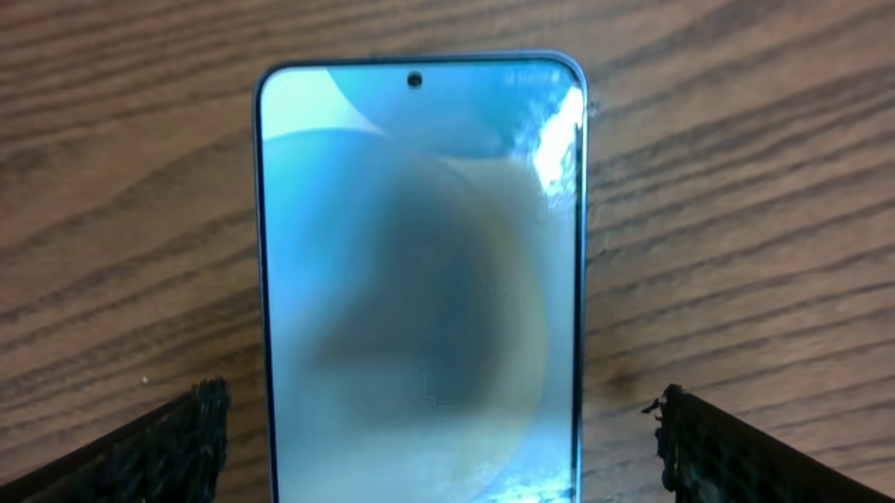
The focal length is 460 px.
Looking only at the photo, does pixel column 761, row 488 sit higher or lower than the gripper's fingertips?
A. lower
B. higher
A. lower

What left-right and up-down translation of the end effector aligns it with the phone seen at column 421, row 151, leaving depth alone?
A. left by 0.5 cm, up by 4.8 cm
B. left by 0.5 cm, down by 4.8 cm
A. left by 0.5 cm, up by 4.8 cm

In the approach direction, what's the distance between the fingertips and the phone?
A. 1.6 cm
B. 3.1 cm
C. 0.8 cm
B. 3.1 cm

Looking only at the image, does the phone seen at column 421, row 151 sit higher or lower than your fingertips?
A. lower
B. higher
B. higher

